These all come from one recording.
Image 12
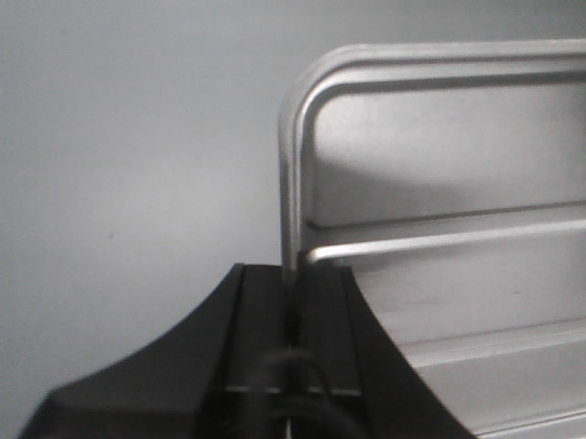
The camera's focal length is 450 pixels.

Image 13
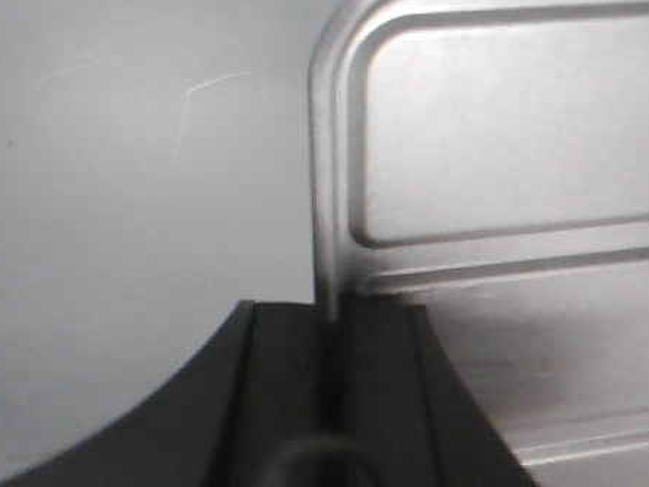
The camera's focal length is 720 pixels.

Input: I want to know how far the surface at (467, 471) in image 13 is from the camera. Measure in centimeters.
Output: 8cm.
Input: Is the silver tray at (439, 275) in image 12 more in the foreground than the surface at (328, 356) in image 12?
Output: Nope.
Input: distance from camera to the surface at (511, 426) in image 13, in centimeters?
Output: 15cm.
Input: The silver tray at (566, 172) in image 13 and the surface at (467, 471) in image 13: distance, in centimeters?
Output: 7cm.
